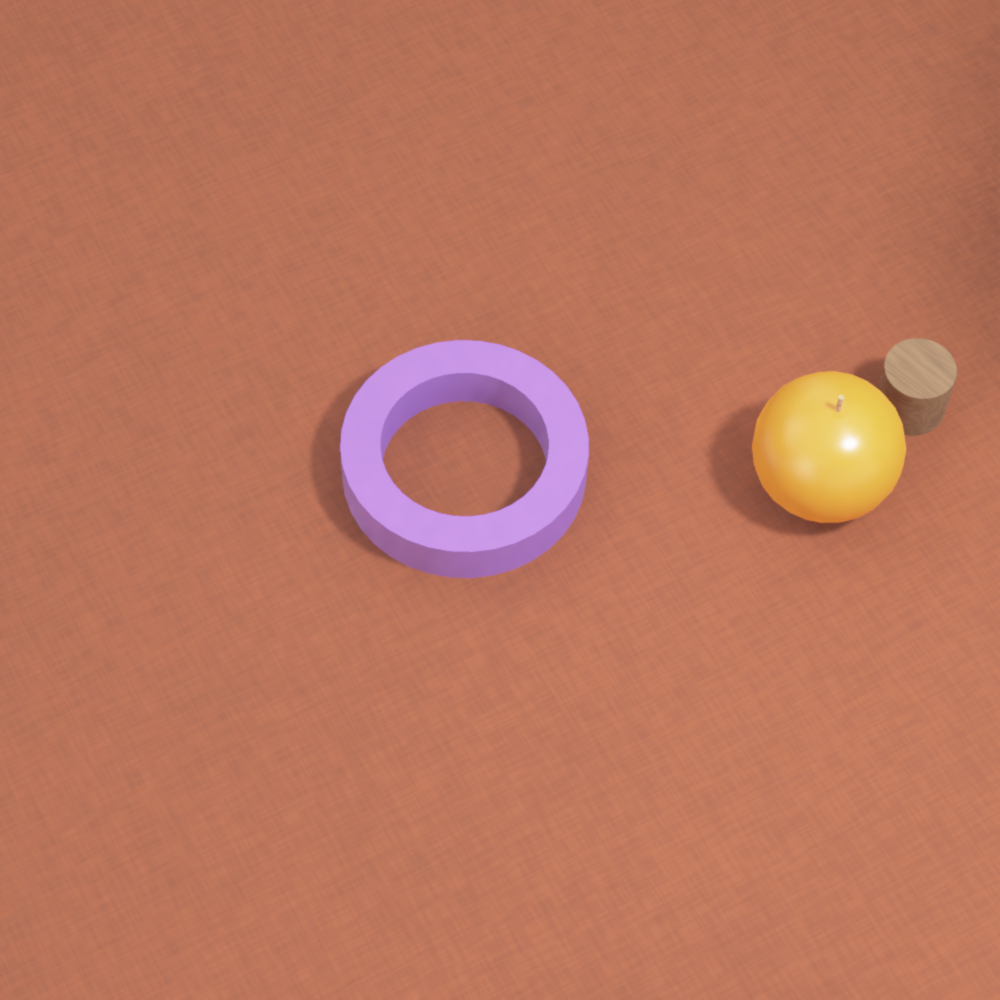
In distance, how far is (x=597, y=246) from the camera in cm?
123.8

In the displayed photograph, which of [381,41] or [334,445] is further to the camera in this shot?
[381,41]

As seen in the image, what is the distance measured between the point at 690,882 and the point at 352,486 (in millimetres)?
231

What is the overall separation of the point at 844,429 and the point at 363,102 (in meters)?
0.321

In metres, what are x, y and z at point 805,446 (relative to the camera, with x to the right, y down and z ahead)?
(0.133, -0.023, 1.116)

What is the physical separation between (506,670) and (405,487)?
0.103m

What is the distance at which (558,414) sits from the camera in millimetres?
1160

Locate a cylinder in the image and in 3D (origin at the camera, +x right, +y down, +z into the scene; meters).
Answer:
(918, 383), at (0.190, -0.053, 1.163)

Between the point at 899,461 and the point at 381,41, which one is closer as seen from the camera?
the point at 899,461

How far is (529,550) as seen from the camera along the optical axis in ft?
3.738

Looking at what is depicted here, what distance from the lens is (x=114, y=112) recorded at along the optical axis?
127.4 cm

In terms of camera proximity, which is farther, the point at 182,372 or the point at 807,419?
the point at 182,372

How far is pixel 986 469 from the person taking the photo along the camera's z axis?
3.866ft

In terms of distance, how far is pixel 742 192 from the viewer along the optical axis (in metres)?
1.256

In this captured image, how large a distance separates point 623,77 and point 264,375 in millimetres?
250

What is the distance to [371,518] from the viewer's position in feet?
3.720

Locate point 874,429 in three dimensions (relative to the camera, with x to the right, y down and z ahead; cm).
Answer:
(16.4, -3.1, 111.8)

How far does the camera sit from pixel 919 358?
3.840 ft
